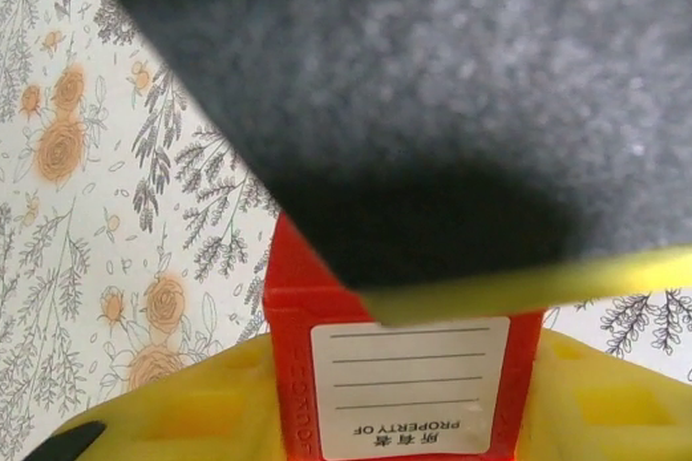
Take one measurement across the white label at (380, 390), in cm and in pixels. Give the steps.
Actual size ≈ 2.6 cm
Opposite edges: (317, 393), (496, 385)
Size in the image = √((496 - 317)² + (393 - 385)²) = 179 px
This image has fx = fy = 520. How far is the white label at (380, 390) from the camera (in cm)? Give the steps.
Distance = focal length · actual size / size in the image = 520 · 2.6 / 179 = 7.6 cm
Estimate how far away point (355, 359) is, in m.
0.07
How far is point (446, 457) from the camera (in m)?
0.08
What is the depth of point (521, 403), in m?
0.08
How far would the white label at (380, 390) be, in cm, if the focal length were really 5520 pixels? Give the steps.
Distance = focal length · actual size / size in the image = 5520 · 2.6 / 179 = 80.2 cm
